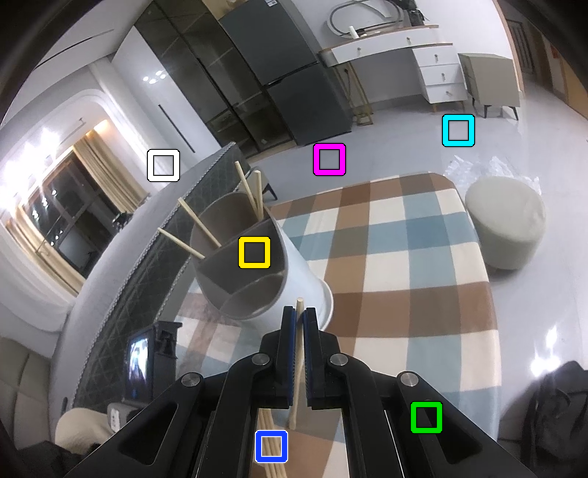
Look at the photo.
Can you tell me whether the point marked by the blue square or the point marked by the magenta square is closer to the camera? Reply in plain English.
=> Looks like the point marked by the blue square.
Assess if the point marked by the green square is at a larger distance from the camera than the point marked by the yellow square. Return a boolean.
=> false
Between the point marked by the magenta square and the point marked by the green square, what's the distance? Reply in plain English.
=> Just about 1536 mm.
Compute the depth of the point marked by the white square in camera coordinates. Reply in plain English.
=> The point marked by the white square sits about 2171 mm away.
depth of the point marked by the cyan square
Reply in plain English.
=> 1003 mm or so.
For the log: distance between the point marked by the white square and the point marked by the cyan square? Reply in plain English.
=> Best guess: 2862 mm.
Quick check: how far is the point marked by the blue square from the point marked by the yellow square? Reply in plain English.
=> I get 234 mm.
